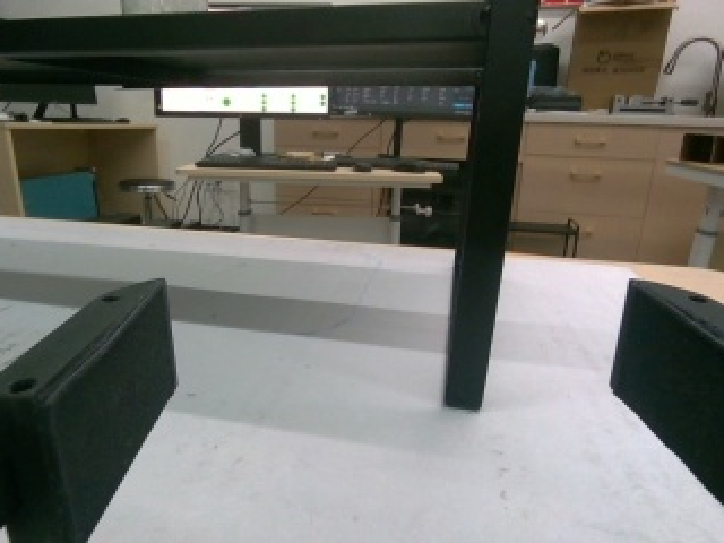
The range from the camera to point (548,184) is 94.8 in.
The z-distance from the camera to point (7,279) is 12.4 in.
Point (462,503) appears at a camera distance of 5.4 in.
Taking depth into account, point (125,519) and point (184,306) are 6.4 in apart.
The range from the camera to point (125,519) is 5.0 in.
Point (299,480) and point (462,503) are 1.8 in apart.
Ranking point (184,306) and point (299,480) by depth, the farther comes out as point (184,306).
